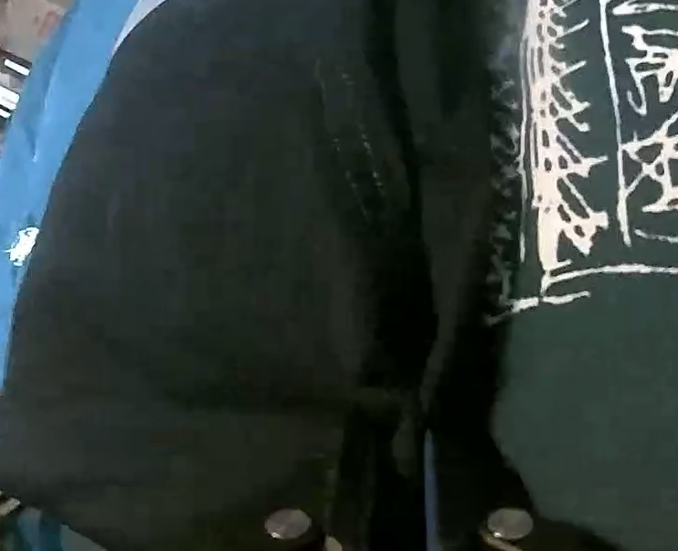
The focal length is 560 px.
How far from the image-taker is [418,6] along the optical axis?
0.139 metres

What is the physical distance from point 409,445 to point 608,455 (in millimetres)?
36

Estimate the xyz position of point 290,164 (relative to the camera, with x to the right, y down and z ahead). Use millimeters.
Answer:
(-12, -27, 135)

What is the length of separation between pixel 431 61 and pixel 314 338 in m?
0.073

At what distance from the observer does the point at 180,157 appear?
0.485 feet

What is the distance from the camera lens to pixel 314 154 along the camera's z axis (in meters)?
0.133

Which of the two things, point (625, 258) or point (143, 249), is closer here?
point (625, 258)

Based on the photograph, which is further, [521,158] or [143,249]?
[143,249]

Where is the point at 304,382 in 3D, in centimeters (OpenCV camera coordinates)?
(-0.8, 2.3, 12.0)

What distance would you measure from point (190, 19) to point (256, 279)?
10.0cm

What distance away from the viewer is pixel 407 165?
124mm

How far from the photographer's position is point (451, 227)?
11.6 centimetres

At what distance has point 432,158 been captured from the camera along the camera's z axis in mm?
123

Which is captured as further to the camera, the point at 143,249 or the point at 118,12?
the point at 118,12

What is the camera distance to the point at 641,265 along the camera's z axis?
0.286 ft

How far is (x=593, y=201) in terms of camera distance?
9.9 cm

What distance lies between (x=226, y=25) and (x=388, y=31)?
5.6 cm
